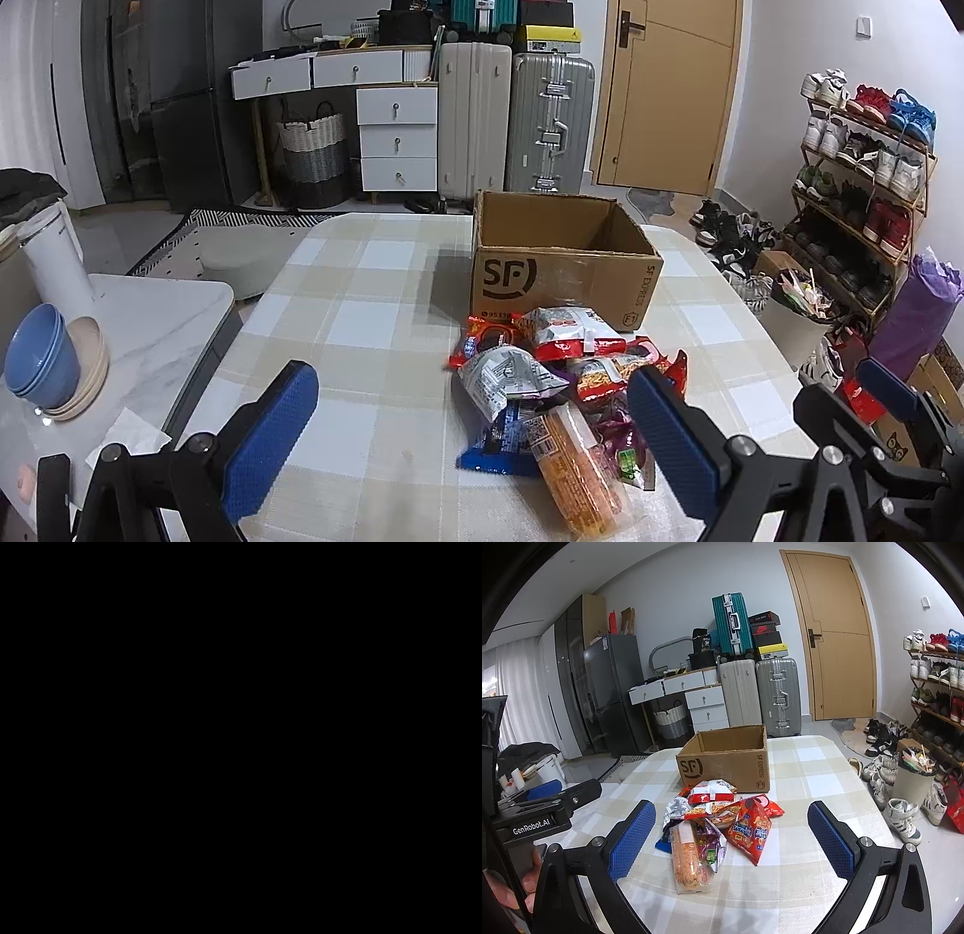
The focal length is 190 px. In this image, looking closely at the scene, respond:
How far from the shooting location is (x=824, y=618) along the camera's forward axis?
65.09 inches

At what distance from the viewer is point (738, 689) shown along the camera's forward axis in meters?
1.670

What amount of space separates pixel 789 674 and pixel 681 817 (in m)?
1.570

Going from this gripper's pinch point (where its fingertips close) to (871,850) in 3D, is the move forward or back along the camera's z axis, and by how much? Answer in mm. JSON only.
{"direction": "back", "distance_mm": 74}

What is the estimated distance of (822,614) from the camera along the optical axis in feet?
5.348

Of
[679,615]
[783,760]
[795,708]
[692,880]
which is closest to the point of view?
[692,880]

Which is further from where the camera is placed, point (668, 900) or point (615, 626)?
point (615, 626)

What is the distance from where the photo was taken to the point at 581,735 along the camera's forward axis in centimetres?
238.4

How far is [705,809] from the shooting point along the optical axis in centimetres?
30.4

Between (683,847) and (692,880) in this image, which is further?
(683,847)

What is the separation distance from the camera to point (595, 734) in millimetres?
2318

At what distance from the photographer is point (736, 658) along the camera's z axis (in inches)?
63.68

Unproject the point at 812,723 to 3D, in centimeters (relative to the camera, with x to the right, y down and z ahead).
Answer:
(105.8, -37.2, 219.6)

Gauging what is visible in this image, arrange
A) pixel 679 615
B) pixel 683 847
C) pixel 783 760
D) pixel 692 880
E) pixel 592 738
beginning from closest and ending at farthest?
pixel 692 880
pixel 683 847
pixel 783 760
pixel 679 615
pixel 592 738

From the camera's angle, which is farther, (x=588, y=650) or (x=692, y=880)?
(x=588, y=650)

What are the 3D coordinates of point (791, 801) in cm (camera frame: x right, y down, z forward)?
(13.6, 11.2, 39.3)

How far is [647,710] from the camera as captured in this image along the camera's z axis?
2140mm

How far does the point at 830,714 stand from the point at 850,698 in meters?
0.399

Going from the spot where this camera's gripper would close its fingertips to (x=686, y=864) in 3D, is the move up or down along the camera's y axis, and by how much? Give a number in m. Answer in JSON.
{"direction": "down", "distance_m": 0.134}

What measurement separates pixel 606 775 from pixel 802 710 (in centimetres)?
264.5

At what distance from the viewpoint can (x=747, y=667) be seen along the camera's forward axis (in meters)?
1.551

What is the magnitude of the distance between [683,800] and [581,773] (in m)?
2.753

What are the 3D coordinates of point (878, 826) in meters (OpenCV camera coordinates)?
(0.301, 0.151, 0.264)

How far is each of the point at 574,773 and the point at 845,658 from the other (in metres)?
4.294

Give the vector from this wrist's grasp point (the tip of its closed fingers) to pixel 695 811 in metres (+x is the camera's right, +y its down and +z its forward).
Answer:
(-0.061, 0.065, 0.174)

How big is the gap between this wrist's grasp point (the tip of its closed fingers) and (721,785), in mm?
240

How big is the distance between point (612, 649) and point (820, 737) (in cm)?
240.2
